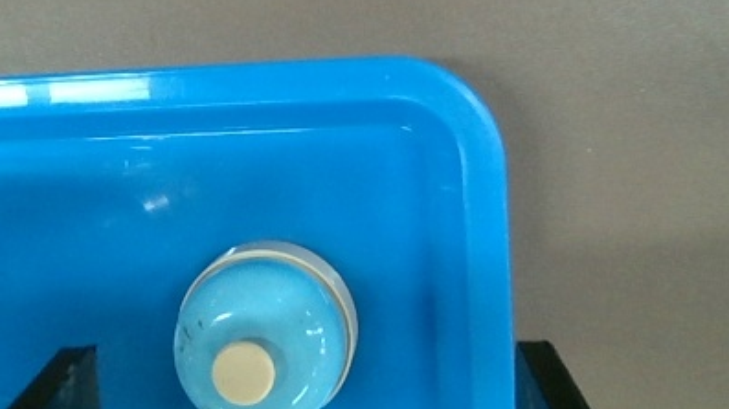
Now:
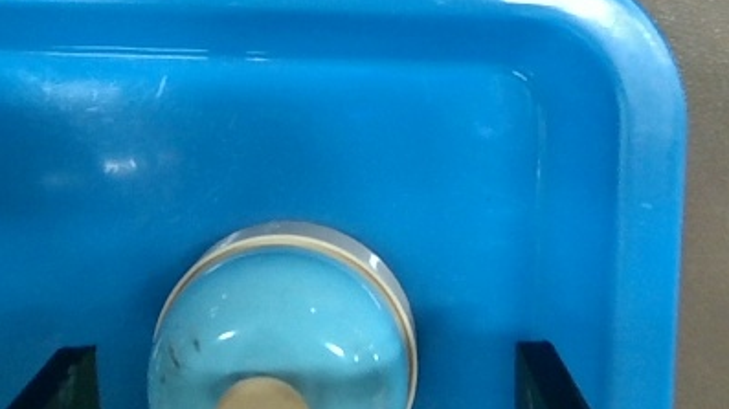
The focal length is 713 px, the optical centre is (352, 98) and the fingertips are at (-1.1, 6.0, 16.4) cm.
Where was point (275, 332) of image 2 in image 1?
[249, 313]
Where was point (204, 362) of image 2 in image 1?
[206, 335]
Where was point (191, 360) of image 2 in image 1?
[198, 335]
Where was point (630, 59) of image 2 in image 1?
[463, 122]
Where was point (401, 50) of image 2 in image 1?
[324, 120]
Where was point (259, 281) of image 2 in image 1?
[240, 282]
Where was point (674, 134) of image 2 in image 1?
[497, 168]
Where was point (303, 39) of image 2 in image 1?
[260, 119]
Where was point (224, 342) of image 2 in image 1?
[219, 321]
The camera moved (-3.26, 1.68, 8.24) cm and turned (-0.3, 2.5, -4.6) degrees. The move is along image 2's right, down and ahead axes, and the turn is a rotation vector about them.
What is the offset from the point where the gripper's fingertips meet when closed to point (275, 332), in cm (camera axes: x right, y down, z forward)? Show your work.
In image 1: (249, 313)
Lens distortion: small
Corrected for the turn = (249, 313) rotated by (0.3, -2.5, 4.6) degrees = (200, 300)
Disparity in x = 200 - 275 = -75 px
Pixels from centre = 200 - 352 = -152 px
Depth = (focal length * move right - pixels from centre * move ahead) / disparity = (713 * (-3.26) - (-152) * 8.24) / (-75) = (-2324.38 - (-1252.48)) / (-75) = -1071.9 / (-75) = 14.3 cm
Right of the camera = (x - centre x) * depth / focal length = (275 - 352) * 14.3 / 713 = -1.5 cm
Down from the camera = (y - centre y) * depth / focal length = (332 - 98) * 14.3 / 713 = 4.7 cm
From the fingertips = (right, down, depth) - fingertips = (-1.5, 4.7, 14.3) - (-1.1, 6.0, 16.4) = (-0.4, -1.3, -2.1) cm
Would the fingertips close on that exact spot? maybe
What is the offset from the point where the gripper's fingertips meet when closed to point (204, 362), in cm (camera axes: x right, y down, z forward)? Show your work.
In image 1: (206, 335)
Lens distortion: small
Corrected for the turn = (206, 335) rotated by (0.3, -2.5, 4.6) degrees = (155, 320)
Disparity in x = 155 - 204 = -49 px
Pixels from centre = 155 - 352 = -197 px
Depth = (focal length * move right - pixels from centre * move ahead) / disparity = (713 * (-3.26) - (-197) * 8.24) / (-49) = (-2324.38 - (-1623.28)) / (-49) = -701.1 / (-49) = 14.3 cm
Right of the camera = (x - centre x) * depth / focal length = (204 - 352) * 14.3 / 713 = -3.0 cm
Down from the camera = (y - centre y) * depth / focal length = (362 - 98) * 14.3 / 713 = 5.3 cm
From the fingertips = (right, down, depth) - fingertips = (-3.0, 5.3, 14.3) - (-1.1, 6.0, 16.4) = (-1.9, -0.7, -2.1) cm
Would the fingertips close on that exact spot? yes
